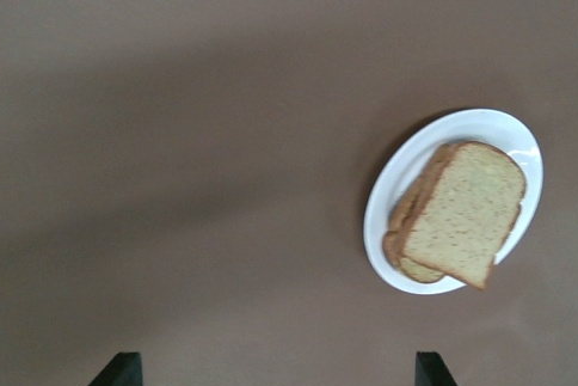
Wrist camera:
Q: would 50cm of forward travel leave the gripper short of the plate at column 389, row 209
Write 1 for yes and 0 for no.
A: 0
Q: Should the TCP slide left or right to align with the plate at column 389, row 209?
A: right
